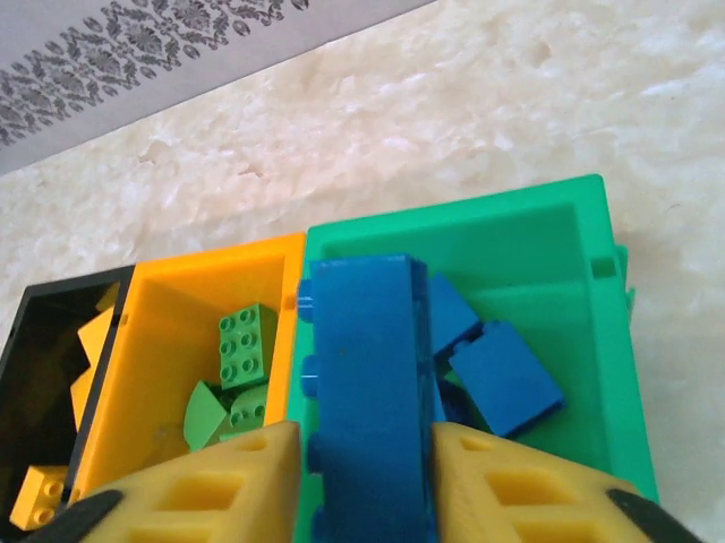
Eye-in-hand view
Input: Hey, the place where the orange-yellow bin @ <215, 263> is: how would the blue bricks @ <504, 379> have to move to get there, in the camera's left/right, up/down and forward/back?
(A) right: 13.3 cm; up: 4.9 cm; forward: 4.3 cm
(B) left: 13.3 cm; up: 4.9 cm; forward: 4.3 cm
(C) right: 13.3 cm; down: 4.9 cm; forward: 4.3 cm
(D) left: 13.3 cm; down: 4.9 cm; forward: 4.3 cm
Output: B
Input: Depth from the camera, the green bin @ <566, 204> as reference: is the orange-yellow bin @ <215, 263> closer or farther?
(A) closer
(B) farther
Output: B
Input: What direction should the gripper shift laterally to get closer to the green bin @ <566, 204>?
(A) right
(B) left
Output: A
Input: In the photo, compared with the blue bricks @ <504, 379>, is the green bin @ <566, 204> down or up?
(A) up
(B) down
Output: A
